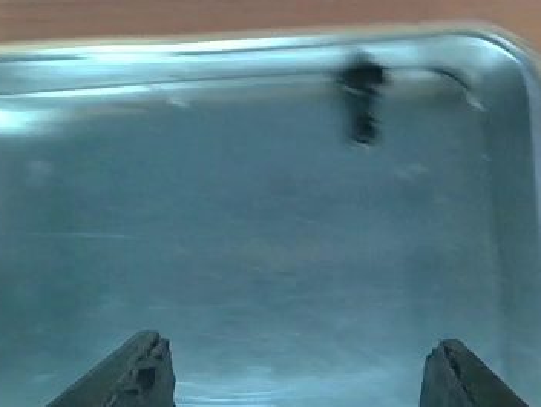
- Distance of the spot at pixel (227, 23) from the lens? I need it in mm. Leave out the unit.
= 203
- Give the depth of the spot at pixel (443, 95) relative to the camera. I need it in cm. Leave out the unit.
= 19.7
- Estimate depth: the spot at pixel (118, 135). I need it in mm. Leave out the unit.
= 200
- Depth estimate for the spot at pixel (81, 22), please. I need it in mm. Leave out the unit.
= 203
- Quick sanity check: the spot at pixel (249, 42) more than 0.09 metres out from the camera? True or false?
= True.
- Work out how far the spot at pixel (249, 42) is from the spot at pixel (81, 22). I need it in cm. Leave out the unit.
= 7.9
